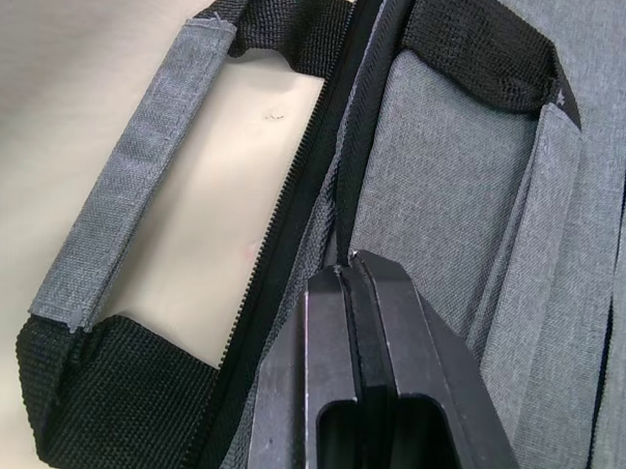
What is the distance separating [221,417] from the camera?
8.9 cm

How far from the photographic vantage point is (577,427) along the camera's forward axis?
0.326 feet

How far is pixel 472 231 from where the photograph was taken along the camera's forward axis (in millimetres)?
115

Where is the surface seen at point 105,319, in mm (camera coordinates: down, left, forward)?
(20, 49, 95)

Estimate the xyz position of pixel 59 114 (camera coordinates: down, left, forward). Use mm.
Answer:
(-33, 70, 111)

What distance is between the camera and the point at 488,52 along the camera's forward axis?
119 mm

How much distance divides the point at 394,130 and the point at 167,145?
6.1 cm

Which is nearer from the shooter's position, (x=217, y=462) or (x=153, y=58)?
(x=217, y=462)

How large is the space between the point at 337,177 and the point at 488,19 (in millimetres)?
83

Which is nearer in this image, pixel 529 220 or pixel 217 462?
pixel 217 462

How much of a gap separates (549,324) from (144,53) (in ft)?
0.45

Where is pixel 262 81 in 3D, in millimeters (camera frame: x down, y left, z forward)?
(-48, 16, 129)

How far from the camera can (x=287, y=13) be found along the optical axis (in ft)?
0.41

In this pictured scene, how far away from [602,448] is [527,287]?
0.04 metres

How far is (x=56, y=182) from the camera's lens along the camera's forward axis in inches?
4.15

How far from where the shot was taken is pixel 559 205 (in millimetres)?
126

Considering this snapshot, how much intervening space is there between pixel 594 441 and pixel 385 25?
0.13 metres

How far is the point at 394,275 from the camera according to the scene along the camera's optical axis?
0.240ft

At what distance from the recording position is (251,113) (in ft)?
0.41

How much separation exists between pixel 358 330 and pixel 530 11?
128mm
